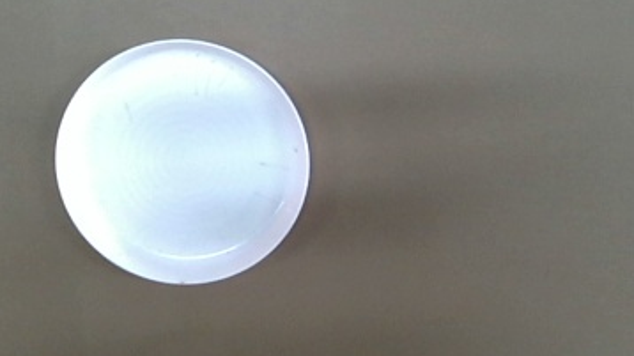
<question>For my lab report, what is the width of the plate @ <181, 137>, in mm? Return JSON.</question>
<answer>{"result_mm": 186}</answer>
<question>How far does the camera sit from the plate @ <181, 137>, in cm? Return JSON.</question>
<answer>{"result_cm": 51.4}</answer>
